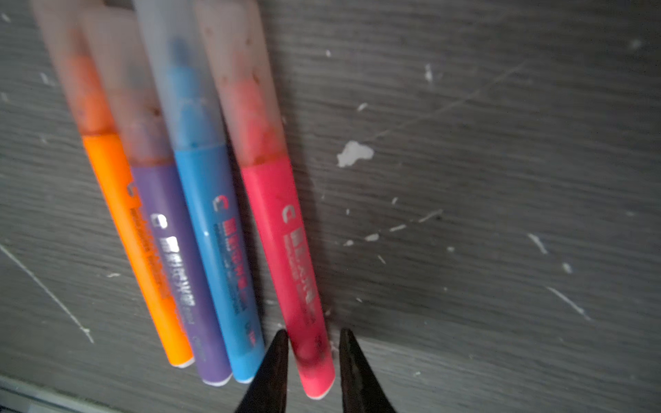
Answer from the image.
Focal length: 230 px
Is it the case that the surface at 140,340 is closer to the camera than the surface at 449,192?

No

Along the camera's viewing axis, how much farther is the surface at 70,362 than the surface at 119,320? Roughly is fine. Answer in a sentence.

The depth of the surface at 70,362 exceeds that of the surface at 119,320 by 25 millimetres.

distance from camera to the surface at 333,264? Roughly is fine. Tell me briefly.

The surface at 333,264 is at a depth of 89 millimetres.

